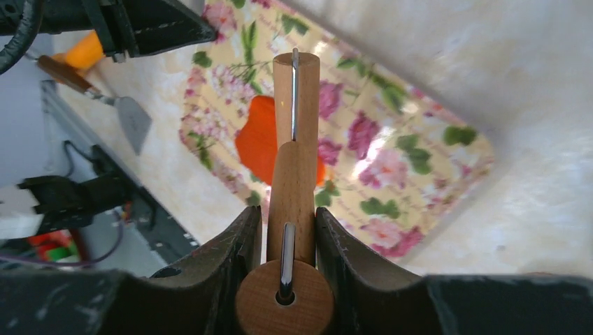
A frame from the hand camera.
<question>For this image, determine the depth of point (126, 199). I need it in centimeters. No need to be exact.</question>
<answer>I'd say 55 centimeters.</answer>
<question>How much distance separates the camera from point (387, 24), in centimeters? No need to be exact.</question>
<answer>Close to 23 centimeters.</answer>
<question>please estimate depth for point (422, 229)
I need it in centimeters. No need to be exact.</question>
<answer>26 centimeters or so.</answer>
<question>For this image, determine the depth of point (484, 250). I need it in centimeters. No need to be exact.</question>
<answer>24 centimeters, roughly.</answer>
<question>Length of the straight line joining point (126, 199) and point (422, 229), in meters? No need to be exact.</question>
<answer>approx 0.51 meters</answer>
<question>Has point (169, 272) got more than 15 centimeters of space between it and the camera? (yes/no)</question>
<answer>no</answer>
